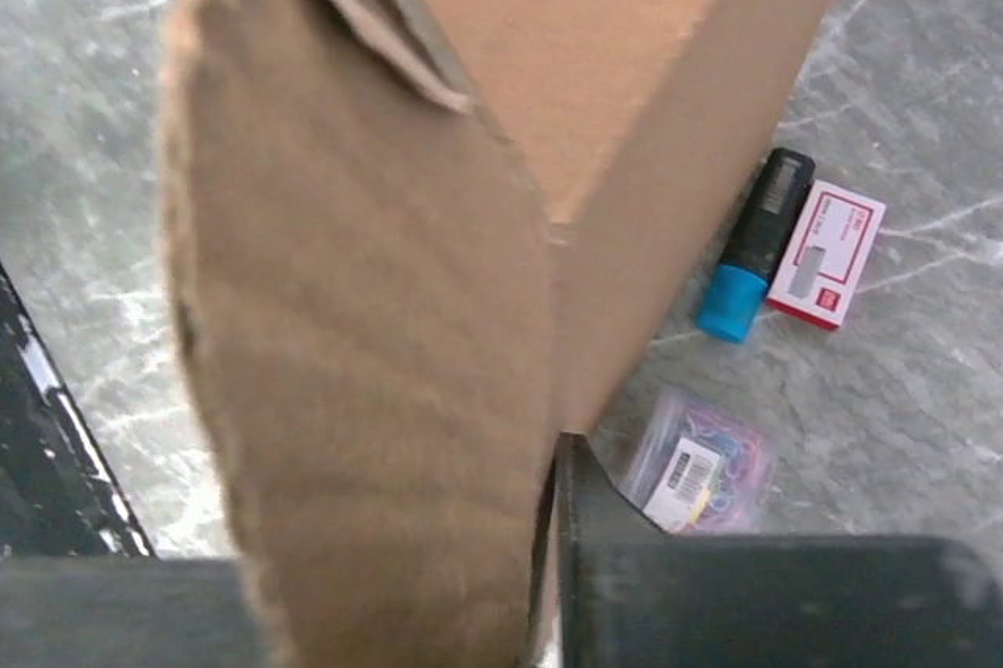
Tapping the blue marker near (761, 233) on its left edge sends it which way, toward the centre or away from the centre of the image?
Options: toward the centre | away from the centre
away from the centre

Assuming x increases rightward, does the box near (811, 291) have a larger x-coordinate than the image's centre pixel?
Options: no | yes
yes

